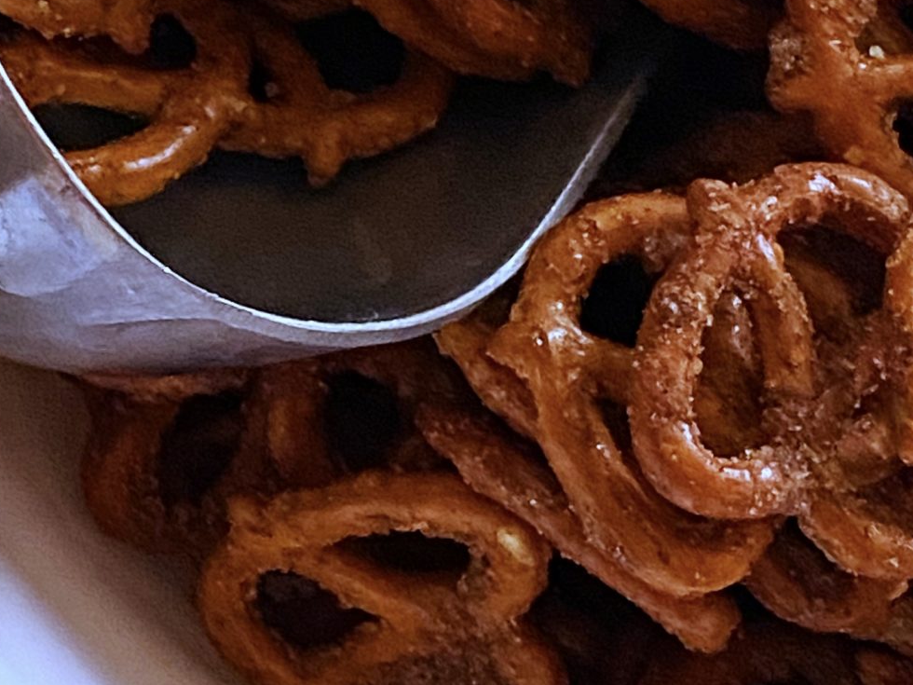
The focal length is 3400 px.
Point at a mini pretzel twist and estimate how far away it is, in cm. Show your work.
Location: (600, 398)
Edges: (562, 222), (667, 594)
Apparent size = √((667 − 562)² + (594 − 222)²) = 387 px
True size ≈ 4.3 cm
Distance = focal length × true size ÷ apparent size = 3400 × 4.3 ÷ 387 = 37.8 cm
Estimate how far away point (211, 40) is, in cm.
40.3
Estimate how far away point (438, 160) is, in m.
0.421
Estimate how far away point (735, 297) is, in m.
0.377
